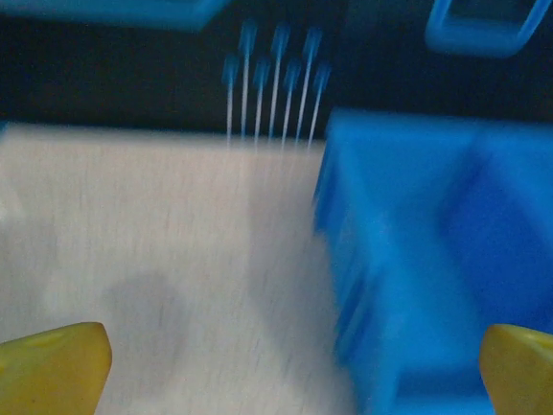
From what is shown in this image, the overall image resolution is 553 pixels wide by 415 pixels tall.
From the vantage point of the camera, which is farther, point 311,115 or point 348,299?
point 311,115

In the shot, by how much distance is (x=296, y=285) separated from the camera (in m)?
0.335

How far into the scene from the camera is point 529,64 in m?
0.458

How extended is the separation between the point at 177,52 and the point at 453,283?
0.384 meters

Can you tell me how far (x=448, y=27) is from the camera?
0.422 metres

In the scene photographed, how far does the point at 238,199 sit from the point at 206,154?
0.086 meters

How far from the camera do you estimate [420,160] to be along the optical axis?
1.176 feet

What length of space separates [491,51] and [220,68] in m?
0.329

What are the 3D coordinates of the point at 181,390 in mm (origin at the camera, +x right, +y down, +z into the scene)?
(-67, 130, 265)

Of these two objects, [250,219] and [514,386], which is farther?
[250,219]

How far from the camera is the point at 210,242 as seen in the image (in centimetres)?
36.1

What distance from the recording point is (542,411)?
0.228 ft

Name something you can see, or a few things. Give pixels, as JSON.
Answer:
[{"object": "blue tray", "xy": [403, 265]}]

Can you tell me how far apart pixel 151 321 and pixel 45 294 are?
9.2cm

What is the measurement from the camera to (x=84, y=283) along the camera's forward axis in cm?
31.7

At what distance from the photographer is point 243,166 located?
0.447m

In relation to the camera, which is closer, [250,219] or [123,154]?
[250,219]

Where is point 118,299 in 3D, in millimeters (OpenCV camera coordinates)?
(-130, 76, 310)
